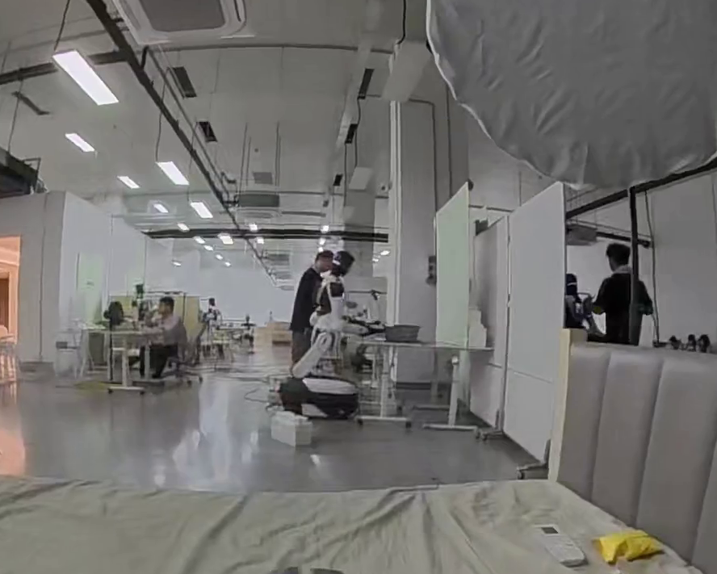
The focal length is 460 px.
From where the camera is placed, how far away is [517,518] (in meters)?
0.802

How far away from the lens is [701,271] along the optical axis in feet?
21.527

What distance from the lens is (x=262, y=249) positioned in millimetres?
7609

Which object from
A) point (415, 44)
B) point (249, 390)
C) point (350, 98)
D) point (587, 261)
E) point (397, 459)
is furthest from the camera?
point (587, 261)

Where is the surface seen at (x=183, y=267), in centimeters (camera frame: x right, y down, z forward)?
(-292.6, -39.7, 740.0)

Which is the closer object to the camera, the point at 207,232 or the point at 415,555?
the point at 415,555

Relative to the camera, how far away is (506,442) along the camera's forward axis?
3.410 m

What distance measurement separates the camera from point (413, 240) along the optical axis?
615.6 centimetres

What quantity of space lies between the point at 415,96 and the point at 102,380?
19.290 ft

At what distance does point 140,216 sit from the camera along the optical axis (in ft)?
25.027

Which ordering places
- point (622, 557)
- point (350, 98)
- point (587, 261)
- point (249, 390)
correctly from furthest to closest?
point (587, 261) → point (350, 98) → point (249, 390) → point (622, 557)

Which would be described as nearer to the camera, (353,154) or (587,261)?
(353,154)

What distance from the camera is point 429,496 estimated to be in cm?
93.3

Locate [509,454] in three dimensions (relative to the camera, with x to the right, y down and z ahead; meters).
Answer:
(1.091, 1.142, 2.989)

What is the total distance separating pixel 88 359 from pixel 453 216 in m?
5.467

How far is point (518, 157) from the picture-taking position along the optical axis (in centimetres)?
123.0

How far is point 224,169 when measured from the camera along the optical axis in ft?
27.485

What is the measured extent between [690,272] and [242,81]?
8.061 m

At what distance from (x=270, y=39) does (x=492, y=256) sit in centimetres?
461.9

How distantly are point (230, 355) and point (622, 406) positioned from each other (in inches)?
261.68

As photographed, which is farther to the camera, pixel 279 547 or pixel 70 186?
pixel 70 186

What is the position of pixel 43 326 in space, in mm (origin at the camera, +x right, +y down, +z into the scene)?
(-4796, 415, 5903)

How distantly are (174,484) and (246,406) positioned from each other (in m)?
2.268
